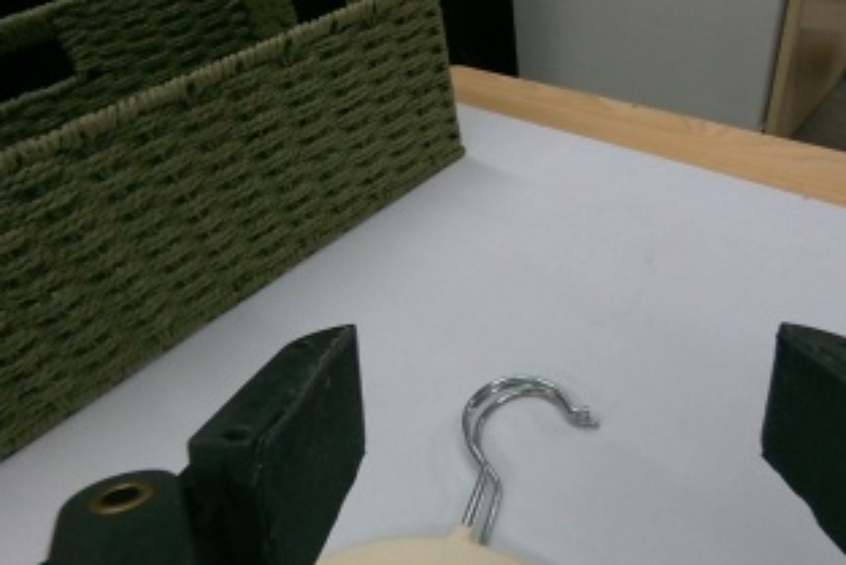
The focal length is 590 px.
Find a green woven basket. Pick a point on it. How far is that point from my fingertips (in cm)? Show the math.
Where the fingertips would meet: pixel (559, 358), depth ~ 11.2 cm
Green woven basket: pixel (128, 220), depth ~ 27.6 cm
Forward = object depth - fingertip depth = 27.6 - 11.2 = 16.4 cm
Right of the fingertips ~ -19.1 cm
Down from the fingertips ~ -5.6 cm
Straight-line distance = sqrt(forward**2 + right**2 + down**2) = sqrt(16.4**2 + (-19.1)**2 + (-5.6)**2) = 25.8 cm
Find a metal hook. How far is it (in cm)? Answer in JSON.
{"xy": [506, 387], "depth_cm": 27.2}
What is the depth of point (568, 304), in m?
0.31
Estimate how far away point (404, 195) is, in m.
0.40
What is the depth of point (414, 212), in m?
0.39
